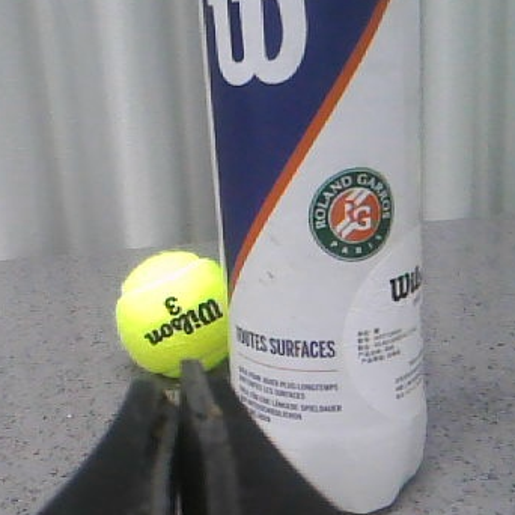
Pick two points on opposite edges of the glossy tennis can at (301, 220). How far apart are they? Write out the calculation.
Physical span ≈ 6.8 cm
Opposite edges: (219, 222), (419, 219)
Span in pixels = √((419 - 219)² + (222 - 219)²) = 200 px
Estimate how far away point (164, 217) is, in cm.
68.2
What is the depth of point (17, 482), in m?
0.32
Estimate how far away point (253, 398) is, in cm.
26.9
